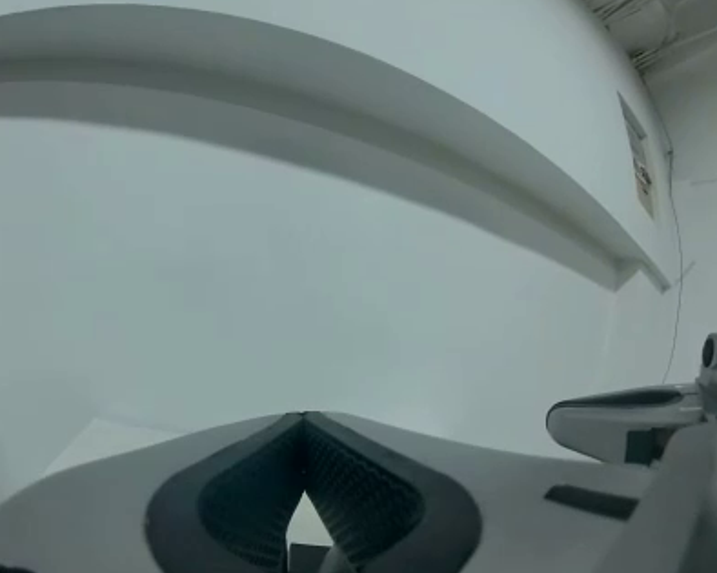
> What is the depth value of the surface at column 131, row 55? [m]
Seen from the camera, the surface at column 131, row 55 lies at a depth of 0.314 meters.
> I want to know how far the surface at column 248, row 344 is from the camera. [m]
From the lens, the surface at column 248, row 344 is about 0.459 meters away.
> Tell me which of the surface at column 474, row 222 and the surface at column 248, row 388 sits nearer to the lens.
Between the surface at column 474, row 222 and the surface at column 248, row 388, the one that comes first in depth is the surface at column 248, row 388.
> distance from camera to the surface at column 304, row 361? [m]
Seen from the camera, the surface at column 304, row 361 lies at a depth of 0.503 meters.
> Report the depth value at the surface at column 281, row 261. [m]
The depth of the surface at column 281, row 261 is 0.479 meters.
